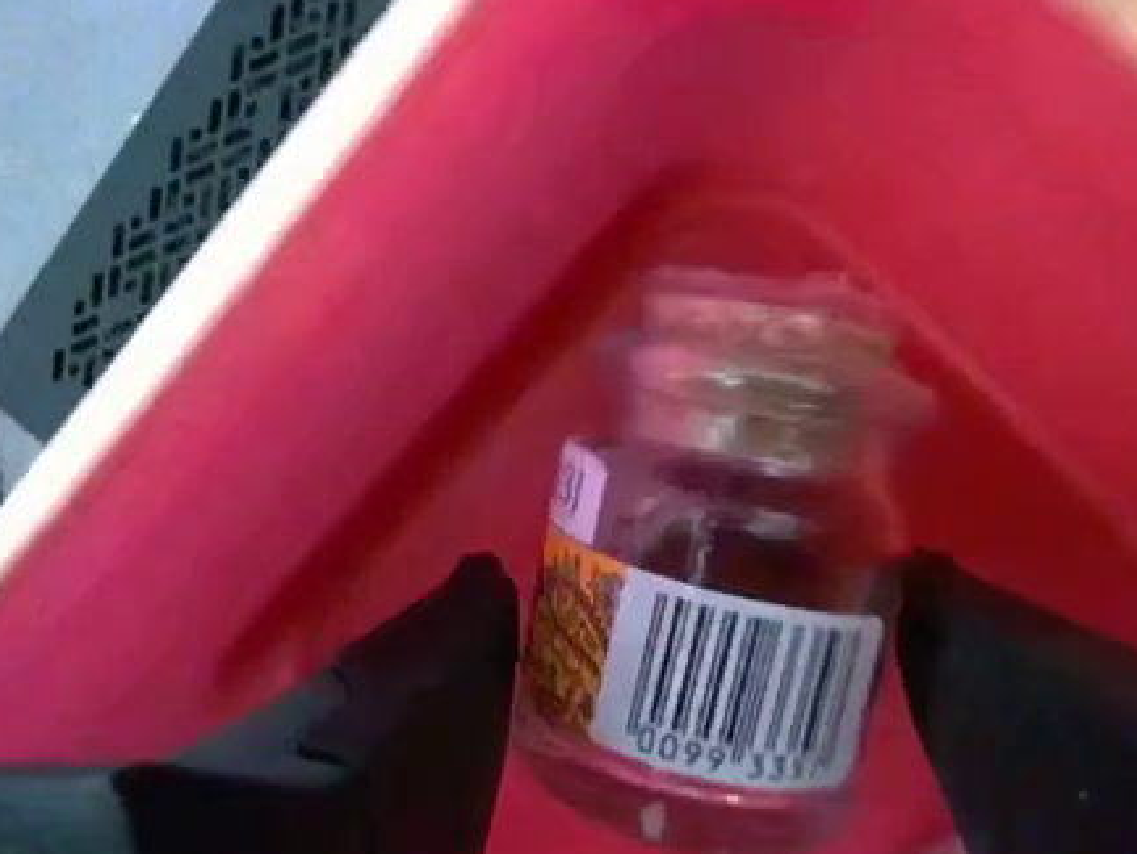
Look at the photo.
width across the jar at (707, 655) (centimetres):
3.5
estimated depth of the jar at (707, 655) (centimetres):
8.6
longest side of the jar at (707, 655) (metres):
0.063
